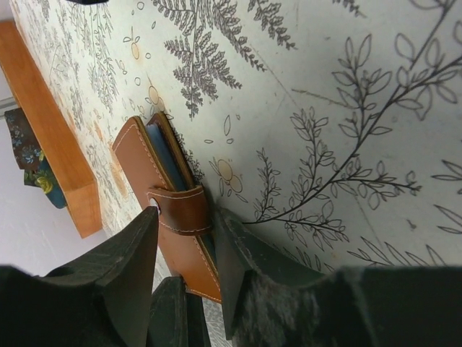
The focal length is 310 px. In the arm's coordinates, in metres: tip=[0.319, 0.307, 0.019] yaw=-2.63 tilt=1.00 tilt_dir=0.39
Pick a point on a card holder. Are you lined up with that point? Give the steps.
Card holder: pixel (184, 236)
Going straight down, the gripper lands at: (186, 215)
Gap right in the image ~ 0.000 m
Gap up in the image ~ -0.017 m
Image right, in the arm's axes = (cos(yaw), sin(yaw)) = (cos(-2.63), sin(-2.63)) = (-0.872, -0.490)
Image up, in the arm's axes = (-sin(yaw), cos(yaw)) = (0.490, -0.872)
Move = gap right * image right + gap up * image up = 0.000 * (-0.872, -0.490) + (-0.017) * (0.490, -0.872) = (-0.008, 0.015) m
Target = tip + move = (0.319, 0.307) + (-0.008, 0.015) = (0.311, 0.322) m
Length of the move = sqrt((-0.008)**2 + 0.015**2) = 0.017 m
Lined up (within 0.02 m)? 0.017 < 0.02, so yes
